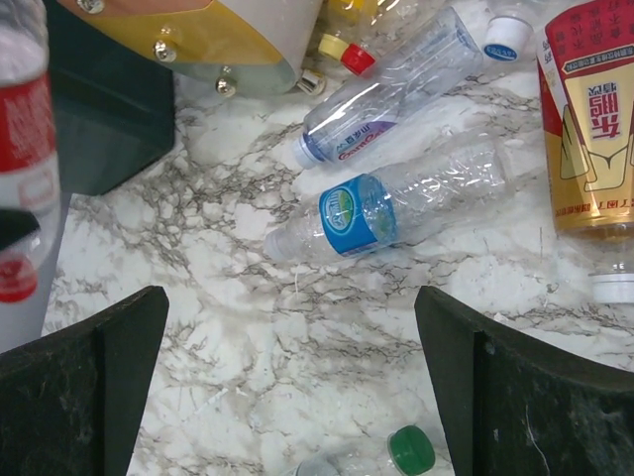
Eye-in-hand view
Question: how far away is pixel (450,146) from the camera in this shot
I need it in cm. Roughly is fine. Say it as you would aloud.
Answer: thirty-three centimetres

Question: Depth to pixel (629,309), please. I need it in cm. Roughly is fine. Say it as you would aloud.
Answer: twenty-eight centimetres

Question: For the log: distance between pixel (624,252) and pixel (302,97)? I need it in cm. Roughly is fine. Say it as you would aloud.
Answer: thirty-three centimetres

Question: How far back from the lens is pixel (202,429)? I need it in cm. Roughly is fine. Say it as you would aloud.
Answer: forty-eight centimetres

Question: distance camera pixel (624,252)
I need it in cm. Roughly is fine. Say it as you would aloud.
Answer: twenty-seven centimetres

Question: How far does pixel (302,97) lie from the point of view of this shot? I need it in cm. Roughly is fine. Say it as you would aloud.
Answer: forty-seven centimetres

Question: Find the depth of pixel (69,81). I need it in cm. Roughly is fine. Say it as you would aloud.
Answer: forty-seven centimetres

